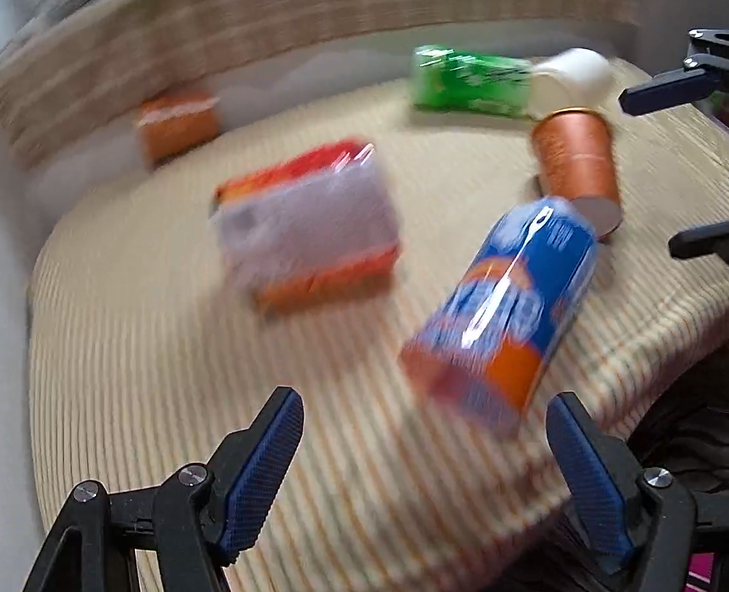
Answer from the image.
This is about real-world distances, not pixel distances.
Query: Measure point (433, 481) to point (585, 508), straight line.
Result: They're about 11.8 cm apart.
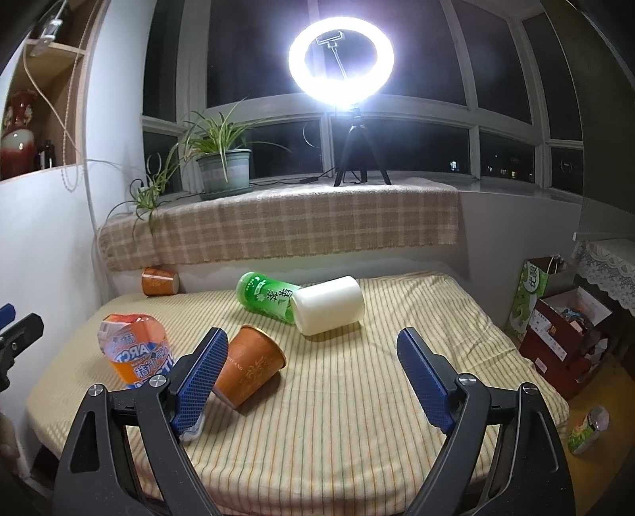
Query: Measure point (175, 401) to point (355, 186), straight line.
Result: They're about 51.2 cm apart.
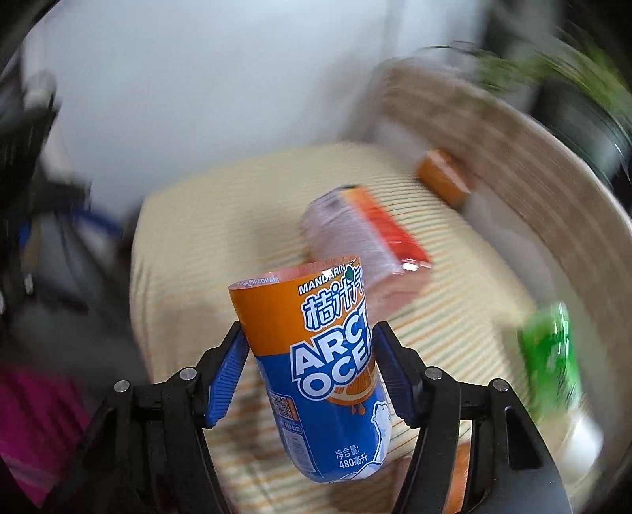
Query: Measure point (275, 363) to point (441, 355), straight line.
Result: They're about 17.1 cm apart.
